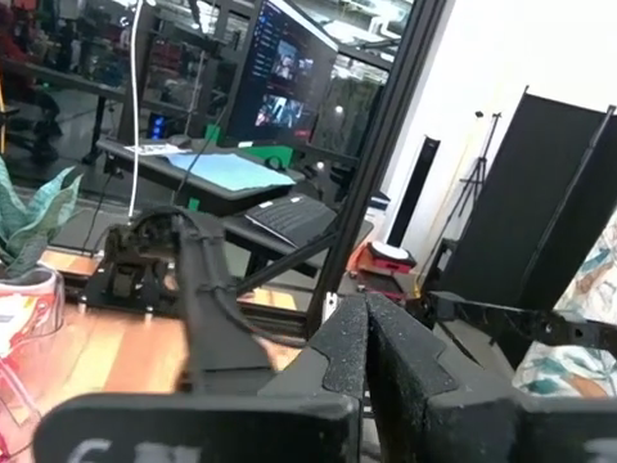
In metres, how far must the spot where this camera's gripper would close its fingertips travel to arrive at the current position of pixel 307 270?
0.991

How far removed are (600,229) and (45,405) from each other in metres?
2.705

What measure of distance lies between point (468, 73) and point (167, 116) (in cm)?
235.7

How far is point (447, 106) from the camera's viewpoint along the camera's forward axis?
125.63 inches

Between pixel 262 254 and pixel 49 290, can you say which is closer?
pixel 49 290

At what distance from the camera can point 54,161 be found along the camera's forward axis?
134.49 inches

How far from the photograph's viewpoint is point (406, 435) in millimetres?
68

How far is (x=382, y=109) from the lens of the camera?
2.335 ft

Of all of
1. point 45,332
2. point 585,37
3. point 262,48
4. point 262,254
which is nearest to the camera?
point 45,332

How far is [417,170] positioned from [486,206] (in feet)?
1.996

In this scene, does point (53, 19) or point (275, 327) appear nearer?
point (275, 327)

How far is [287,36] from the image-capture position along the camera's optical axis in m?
1.054

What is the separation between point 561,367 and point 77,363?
8.030 ft

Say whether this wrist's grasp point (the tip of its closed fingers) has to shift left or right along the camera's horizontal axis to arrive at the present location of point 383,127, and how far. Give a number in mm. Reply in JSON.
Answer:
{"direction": "right", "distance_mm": 116}

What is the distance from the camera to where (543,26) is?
2.967m

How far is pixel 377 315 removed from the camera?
8.9cm

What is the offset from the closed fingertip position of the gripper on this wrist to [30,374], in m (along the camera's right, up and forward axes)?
(-0.349, -0.153, 0.397)

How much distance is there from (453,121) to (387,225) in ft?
3.175

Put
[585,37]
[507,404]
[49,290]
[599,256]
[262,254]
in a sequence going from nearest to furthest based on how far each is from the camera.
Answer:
[507,404] → [49,290] → [262,254] → [599,256] → [585,37]

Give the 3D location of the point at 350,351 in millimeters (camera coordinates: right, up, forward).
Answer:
(7, -21, 71)

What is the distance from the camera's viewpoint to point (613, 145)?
8.054 ft

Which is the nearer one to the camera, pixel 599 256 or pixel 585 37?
pixel 599 256

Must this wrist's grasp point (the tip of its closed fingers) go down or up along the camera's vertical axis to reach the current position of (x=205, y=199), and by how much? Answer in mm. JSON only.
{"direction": "up", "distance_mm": 105}

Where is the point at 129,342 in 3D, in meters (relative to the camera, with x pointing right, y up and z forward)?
(-0.287, -0.178, 0.672)

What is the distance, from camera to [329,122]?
12.305 feet

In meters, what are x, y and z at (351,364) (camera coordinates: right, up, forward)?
(0.007, -0.021, 0.067)

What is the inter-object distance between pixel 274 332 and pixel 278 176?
75.1 centimetres
